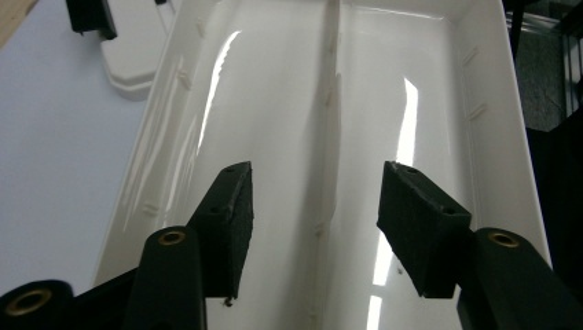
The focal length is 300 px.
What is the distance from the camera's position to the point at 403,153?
195mm

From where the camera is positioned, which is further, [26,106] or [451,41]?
[26,106]

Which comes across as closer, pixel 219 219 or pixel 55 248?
pixel 219 219

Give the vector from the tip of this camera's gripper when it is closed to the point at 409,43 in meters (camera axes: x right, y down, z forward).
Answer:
(0.075, -0.096, 0.102)

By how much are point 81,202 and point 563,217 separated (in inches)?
17.31

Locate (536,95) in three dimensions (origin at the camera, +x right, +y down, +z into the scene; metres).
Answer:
(0.833, -0.237, 1.006)

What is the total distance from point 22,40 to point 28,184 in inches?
6.50

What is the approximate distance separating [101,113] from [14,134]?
3.12 inches

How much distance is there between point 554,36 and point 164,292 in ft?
4.937

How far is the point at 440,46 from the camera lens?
214 mm

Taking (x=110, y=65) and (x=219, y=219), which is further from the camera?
(x=110, y=65)

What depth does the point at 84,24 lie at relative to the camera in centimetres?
27.3

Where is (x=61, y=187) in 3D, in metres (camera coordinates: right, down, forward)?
(-0.205, 0.020, 0.263)

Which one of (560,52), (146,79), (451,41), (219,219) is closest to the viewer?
(219,219)

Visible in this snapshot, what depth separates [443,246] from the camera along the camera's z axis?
72mm

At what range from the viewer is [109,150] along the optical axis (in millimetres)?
276

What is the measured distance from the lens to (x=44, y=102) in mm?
291

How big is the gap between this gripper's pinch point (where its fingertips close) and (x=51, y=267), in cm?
25.2

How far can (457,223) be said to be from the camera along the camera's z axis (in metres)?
0.070

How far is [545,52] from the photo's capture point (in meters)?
1.060

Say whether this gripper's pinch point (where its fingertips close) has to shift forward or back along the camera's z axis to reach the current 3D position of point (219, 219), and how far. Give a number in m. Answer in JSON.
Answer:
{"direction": "back", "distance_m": 0.042}

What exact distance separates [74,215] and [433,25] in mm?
327

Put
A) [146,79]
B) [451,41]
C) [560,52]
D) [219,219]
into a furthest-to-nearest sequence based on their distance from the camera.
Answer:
[560,52]
[146,79]
[451,41]
[219,219]

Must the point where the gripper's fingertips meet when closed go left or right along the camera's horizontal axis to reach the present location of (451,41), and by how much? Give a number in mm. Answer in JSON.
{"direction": "right", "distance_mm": 105}

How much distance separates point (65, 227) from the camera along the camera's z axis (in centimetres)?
25.1

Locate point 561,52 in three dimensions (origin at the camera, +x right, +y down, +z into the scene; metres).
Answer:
(0.964, -0.401, 1.059)

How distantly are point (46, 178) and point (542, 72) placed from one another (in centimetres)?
138.0
